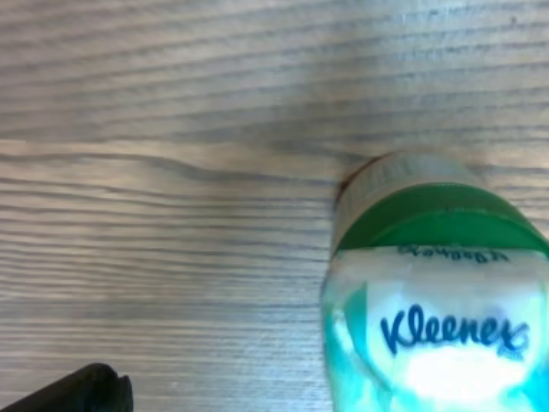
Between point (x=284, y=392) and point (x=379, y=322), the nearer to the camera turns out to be point (x=379, y=322).
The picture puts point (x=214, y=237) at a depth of two hundred ten millimetres.
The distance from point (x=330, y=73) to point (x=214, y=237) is eighty-five millimetres.
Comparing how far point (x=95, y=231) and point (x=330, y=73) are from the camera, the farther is point (x=95, y=231).
